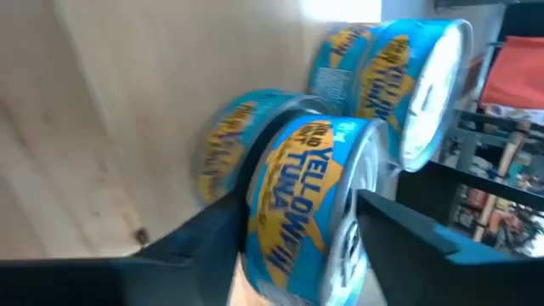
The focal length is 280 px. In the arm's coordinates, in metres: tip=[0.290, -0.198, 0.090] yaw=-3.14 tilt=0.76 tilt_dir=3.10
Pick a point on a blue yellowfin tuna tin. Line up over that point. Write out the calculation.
Blue yellowfin tuna tin: pixel (310, 204)
Where the gripper would land: (304, 201)
Gap right in the picture ≈ -0.015 m (as if seen from straight overhead; perspective puts the point's pixel right of the landing spot)
Gap up in the picture ≈ 0.012 m
Picture right, in the arm's axes = (cos(yaw), sin(yaw)) = (cos(-3.14), sin(-3.14)) = (-1.000, -0.002)
Picture up, in the arm's axes = (-sin(yaw), cos(yaw)) = (0.002, -1.000)
Move = gap right × picture right + gap up × picture up = -0.015 × (-1.000, -0.002) + 0.012 × (0.002, -1.000) = (0.015, -0.012) m
New position = tip + move = (0.290, -0.198) + (0.015, -0.012) = (0.305, -0.210) m
Length of the move = √(0.015² + (-0.012)²) = 0.019 m
Lined up before the move (within 0.02 m)? 0.019 < 0.02, so yes
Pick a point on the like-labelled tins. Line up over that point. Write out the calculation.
Like-labelled tins: pixel (399, 76)
Where the gripper would land: (304, 201)
Gap right in the picture ≈ 0.071 m
Gap up in the picture ≈ 0.043 m
Picture right, in the arm's axes = (cos(yaw), sin(yaw)) = (cos(-3.14), sin(-3.14)) = (-1.000, -0.002)
Picture up, in the arm's axes = (-sin(yaw), cos(yaw)) = (0.002, -1.000)
Move = gap right × picture right + gap up × picture up = 0.071 × (-1.000, -0.002) + 0.043 × (0.002, -1.000) = (-0.071, -0.043) m
New position = tip + move = (0.290, -0.198) + (-0.071, -0.043) = (0.219, -0.241) m
Length of the move = √((-0.071)² + (-0.043)²) = 0.083 m
Lined up before the move (within 0.02 m)? 0.083 ≥ 0.02, so no
